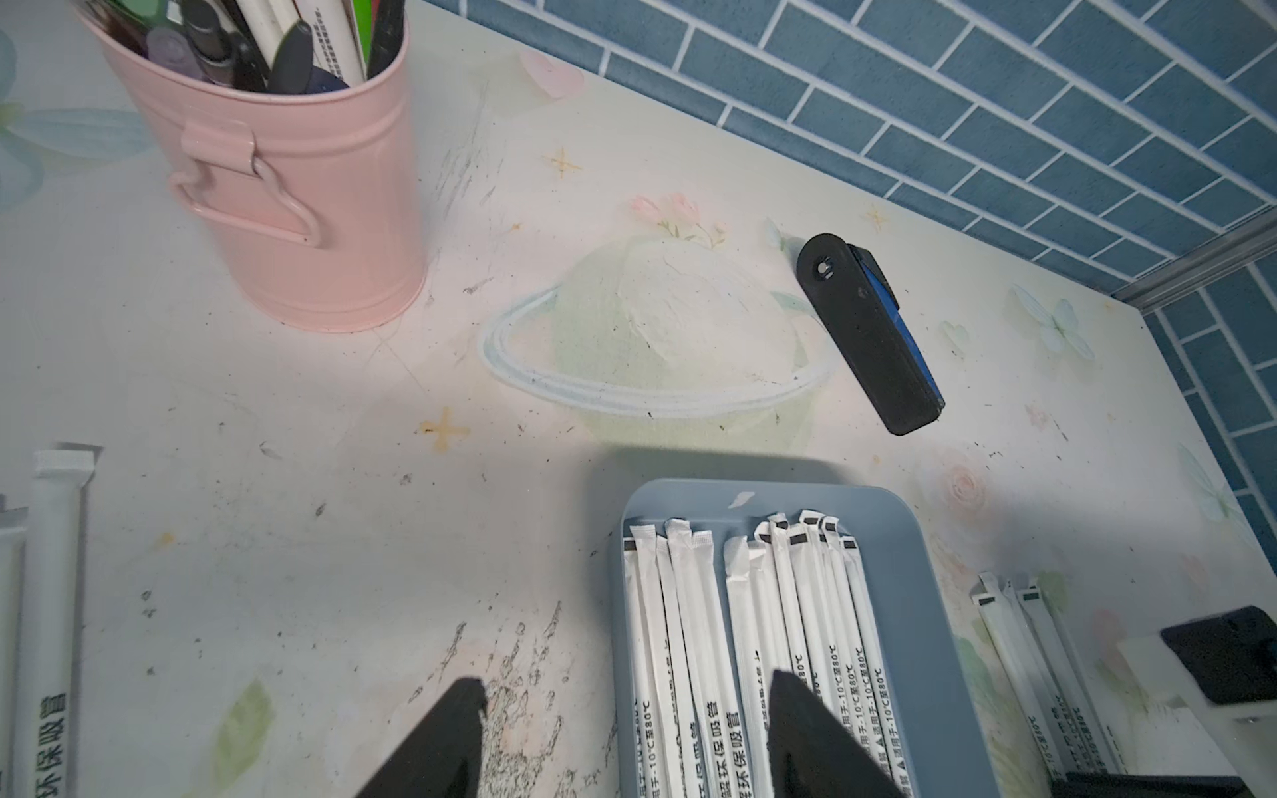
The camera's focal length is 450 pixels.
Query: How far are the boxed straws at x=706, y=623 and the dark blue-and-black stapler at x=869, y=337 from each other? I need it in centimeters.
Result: 24.2 centimeters
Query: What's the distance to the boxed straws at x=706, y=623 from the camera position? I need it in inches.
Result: 8.9 inches
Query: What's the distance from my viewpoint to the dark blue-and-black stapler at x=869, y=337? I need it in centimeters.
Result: 34.1 centimeters
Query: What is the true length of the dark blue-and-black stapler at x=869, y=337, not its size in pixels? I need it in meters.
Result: 0.160 meters
